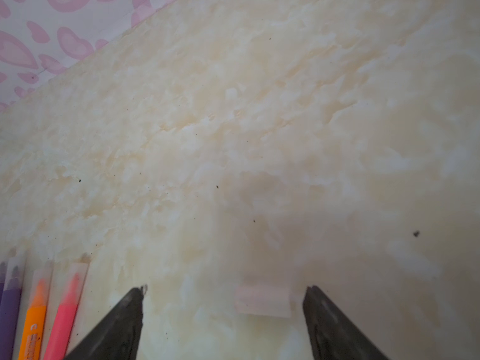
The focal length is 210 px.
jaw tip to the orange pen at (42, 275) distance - 25.6 cm
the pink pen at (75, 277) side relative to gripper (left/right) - Left
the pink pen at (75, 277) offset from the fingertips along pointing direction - 8.9 cm
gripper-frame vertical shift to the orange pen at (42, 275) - Down: 11.3 cm
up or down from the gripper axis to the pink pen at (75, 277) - Down
